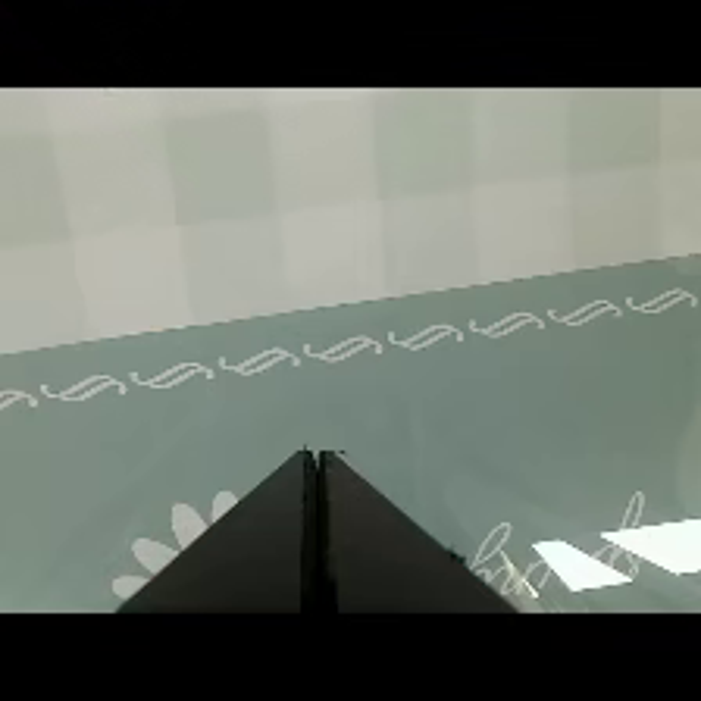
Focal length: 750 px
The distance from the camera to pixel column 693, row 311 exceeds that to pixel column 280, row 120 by 2 inches.
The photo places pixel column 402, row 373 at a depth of 12 inches.
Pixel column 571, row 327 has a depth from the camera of 13 inches.
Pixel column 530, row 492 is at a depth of 13 inches.
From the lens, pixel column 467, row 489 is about 13 inches away.
